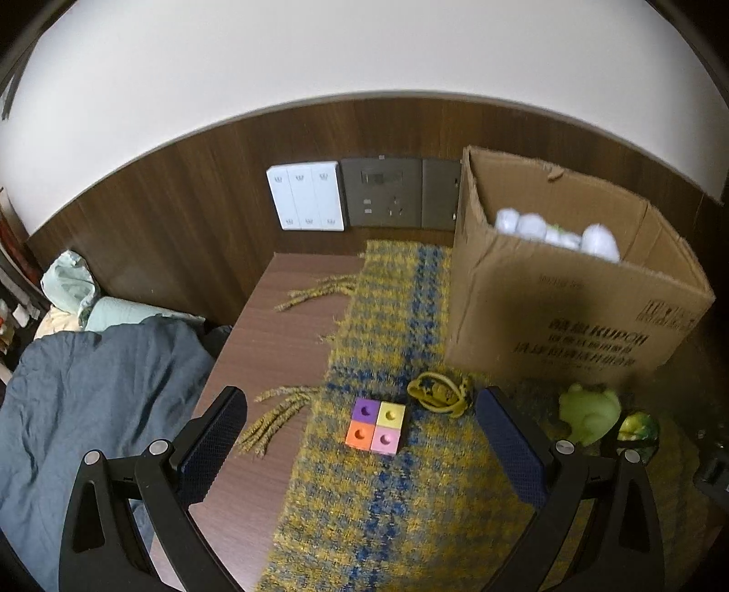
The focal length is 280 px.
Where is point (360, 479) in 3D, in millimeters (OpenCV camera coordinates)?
(-3, 148, 209)

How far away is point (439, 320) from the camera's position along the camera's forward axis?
28.3cm

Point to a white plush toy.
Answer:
[556,232]

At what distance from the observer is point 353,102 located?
8.53 inches

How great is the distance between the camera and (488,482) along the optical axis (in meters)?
0.193

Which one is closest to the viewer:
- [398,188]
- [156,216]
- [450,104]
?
[450,104]

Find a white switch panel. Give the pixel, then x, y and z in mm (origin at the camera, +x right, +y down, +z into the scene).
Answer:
(306, 197), at (-64, -124, 295)

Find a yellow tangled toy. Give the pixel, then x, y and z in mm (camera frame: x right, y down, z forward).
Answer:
(440, 392), at (68, 75, 233)

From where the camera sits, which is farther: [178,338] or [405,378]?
[178,338]

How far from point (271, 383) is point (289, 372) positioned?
0.073 feet

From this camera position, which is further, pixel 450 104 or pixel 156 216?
pixel 156 216

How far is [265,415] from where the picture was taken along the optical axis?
24.3 cm

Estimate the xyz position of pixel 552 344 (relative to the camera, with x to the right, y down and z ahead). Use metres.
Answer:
(0.153, 0.030, 0.188)

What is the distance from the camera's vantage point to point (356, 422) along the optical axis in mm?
221

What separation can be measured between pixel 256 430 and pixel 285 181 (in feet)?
0.861

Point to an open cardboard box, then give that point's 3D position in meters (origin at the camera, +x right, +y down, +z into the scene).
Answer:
[579,319], at (0.157, 0.009, 0.159)

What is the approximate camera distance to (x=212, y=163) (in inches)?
11.64

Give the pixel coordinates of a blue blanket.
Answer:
[91,392]

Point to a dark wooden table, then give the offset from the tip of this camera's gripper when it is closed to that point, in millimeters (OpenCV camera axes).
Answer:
[274, 346], offset (-95, 7, 157)

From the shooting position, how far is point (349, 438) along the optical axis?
0.217 meters

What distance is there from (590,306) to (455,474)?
0.570 feet

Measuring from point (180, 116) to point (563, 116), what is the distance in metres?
0.494

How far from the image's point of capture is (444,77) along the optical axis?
0.215 metres
